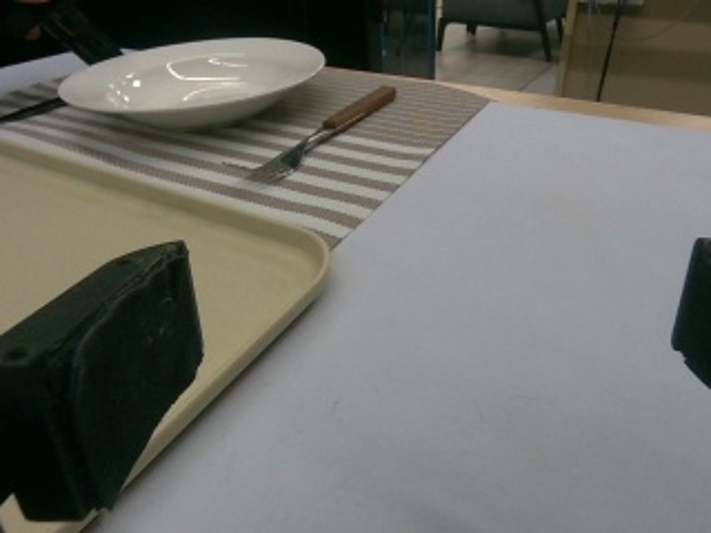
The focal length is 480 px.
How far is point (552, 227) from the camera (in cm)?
26.4
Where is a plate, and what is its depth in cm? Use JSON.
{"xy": [192, 78], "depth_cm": 46.7}
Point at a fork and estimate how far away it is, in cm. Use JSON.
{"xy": [321, 134], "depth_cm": 36.7}
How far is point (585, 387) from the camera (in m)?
0.178
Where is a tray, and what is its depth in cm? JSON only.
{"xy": [65, 212], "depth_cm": 28.6}
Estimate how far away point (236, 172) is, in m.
0.328
